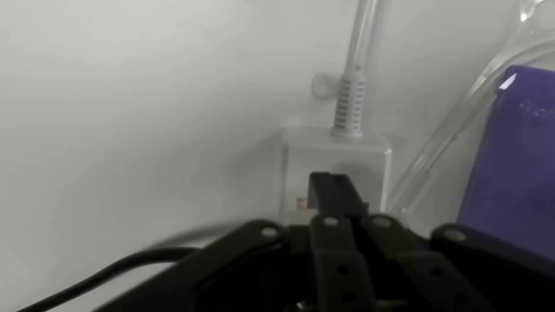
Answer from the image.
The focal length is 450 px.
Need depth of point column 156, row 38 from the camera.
Its depth is about 225 mm.
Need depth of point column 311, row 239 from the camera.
Its depth is about 120 mm.
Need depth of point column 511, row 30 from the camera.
Its depth is about 223 mm.
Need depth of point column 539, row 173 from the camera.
Its depth is about 241 mm.
